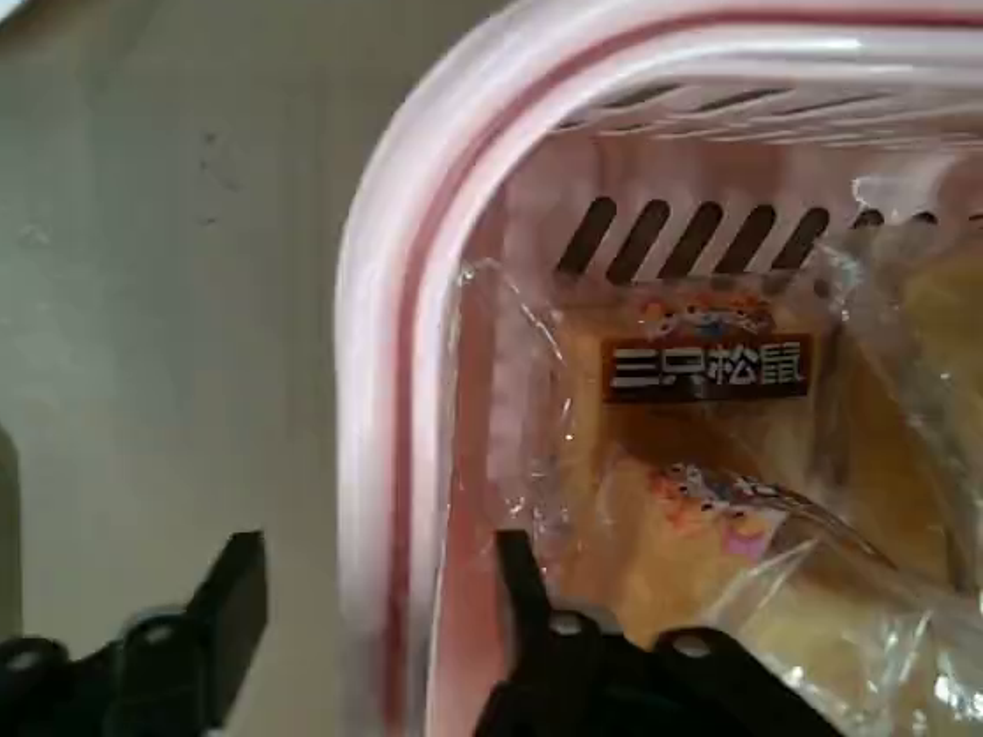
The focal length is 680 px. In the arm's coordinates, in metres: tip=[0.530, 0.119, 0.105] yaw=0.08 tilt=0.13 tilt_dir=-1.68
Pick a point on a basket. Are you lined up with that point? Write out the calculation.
Basket: at (573, 159)
Where the gripper would land: (384, 555)
Gap right in the picture ≈ 0.057 m
Gap up in the picture ≈ 0.087 m
Picture right, in the arm's axes = (cos(yaw), sin(yaw)) = (cos(0.08), sin(0.08)) = (0.997, 0.080)
Picture up, in the arm's axes = (-sin(yaw), cos(yaw)) = (-0.080, 0.997)
Move = gap right · picture right + gap up · picture up = 0.057 · (0.997, 0.080) + 0.087 · (-0.080, 0.997) = (0.050, 0.091) m
New position = tip + move = (0.530, 0.119) + (0.050, 0.091) = (0.580, 0.210) m
Length of the move = √(0.050² + 0.091²) = 0.104 m
Lined up (within 0.02 m)? 0.104 ≥ 0.02, so no
